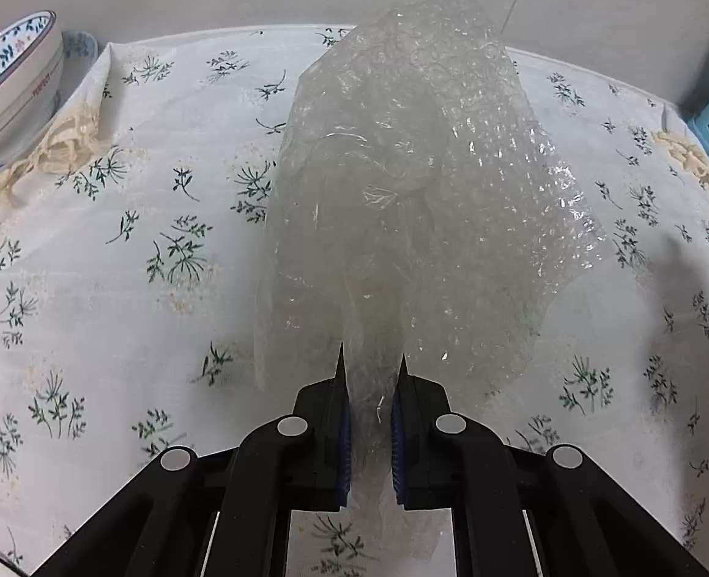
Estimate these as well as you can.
Input: In terms of depth, which comes first from the camera: pixel <339, 256> or pixel <221, 386>?
Output: pixel <339, 256>
Input: Quick one: depth of pixel <585, 144>, in inches? Digits only.
Output: 10.5
Input: Camera-to-pixel <465, 220> range, in inches? Digits only.
Output: 5.7
Input: hey which is further back, pixel <456, 294> or pixel <241, 219>
Output: pixel <241, 219>
Input: For this image, is pixel <104, 460> less than 4 inches away from the camera? Yes or no?
Output: no
Input: What's the 3D distance pixel <339, 256> to pixel <241, 219>, in inches? Digits only.
Output: 3.7
